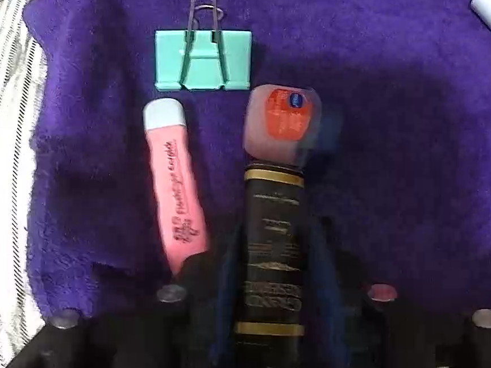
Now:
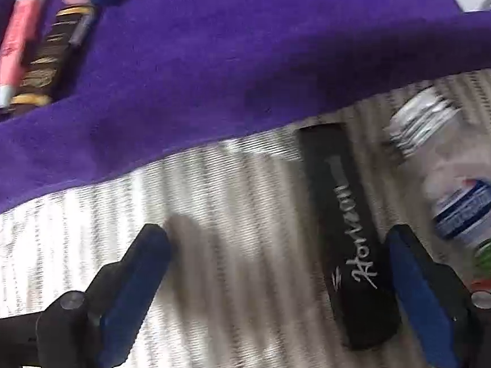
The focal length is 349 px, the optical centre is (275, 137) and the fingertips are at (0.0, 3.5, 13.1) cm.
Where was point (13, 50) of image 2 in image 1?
[192, 234]
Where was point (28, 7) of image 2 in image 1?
[178, 145]
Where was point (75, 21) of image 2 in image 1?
[295, 199]
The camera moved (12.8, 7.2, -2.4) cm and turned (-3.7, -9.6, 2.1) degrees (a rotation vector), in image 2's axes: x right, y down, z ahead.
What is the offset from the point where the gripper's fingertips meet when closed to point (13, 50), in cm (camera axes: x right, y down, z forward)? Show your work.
Same point in image 1: (192, 234)
Lens distortion: too large to triangulate
Depth by eye ≈ 14.1 cm
Right of the camera ≈ -13.7 cm
Down from the camera ≈ -4.5 cm
From the fingertips = (right, down, depth) − fingertips = (-13.7, -4.5, 14.1) − (0.0, 3.5, 13.1) = (-13.7, -8.0, 1.0) cm
Is that point where the fingertips would close? no
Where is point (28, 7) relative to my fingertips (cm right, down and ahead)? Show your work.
Same point in image 1: (178, 145)
Lens distortion: too large to triangulate
Depth by eye ≈ 15.4 cm
Right of the camera ≈ -14.3 cm
Down from the camera ≈ -7.5 cm
From the fingertips = (right, down, depth) − fingertips = (-14.3, -7.5, 15.4) − (0.0, 3.5, 13.1) = (-14.3, -11.0, 2.3) cm
Is that point where the fingertips would close? no
